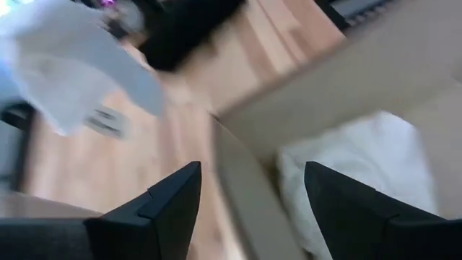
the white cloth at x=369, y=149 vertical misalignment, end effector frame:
0.04 meters down.
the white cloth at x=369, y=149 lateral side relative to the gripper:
Right.
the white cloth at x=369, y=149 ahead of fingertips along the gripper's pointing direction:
0.12 meters.
